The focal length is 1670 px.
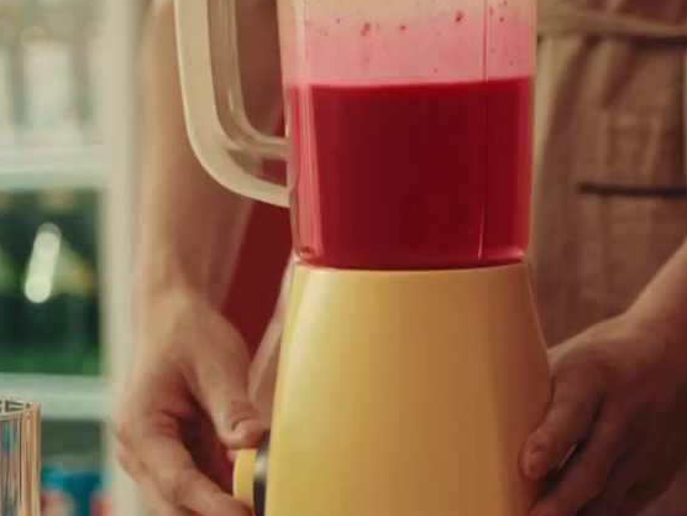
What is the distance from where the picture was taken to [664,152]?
116 cm

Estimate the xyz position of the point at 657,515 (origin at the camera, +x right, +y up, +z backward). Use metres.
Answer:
(0.22, -0.18, -1.16)

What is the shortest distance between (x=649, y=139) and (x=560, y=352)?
0.33 metres

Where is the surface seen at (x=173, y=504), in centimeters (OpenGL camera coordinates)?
(-9, -13, -90)

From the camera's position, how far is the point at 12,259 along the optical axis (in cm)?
250

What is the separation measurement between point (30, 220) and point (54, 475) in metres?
0.39

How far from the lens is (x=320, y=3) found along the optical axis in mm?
813

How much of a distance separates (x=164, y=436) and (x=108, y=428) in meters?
1.50

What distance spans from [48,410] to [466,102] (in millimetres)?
1675

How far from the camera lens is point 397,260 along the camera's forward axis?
2.57 feet

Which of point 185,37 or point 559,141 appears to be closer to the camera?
point 185,37

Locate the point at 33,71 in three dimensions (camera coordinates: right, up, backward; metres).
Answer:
(-0.44, 0.26, -2.38)

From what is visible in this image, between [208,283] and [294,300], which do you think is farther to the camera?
[208,283]

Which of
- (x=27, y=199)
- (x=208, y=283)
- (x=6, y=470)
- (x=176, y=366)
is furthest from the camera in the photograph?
(x=27, y=199)

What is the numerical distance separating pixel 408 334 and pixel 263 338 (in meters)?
0.49

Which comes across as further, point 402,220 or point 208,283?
point 208,283

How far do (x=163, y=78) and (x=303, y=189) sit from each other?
0.42 m

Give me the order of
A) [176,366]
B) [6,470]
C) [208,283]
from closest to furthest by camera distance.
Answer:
1. [6,470]
2. [176,366]
3. [208,283]

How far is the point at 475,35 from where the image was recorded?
0.80m

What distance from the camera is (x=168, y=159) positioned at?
1.17 meters

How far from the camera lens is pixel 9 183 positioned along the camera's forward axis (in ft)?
7.70

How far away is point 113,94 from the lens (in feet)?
7.18

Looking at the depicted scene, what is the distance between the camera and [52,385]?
2370mm
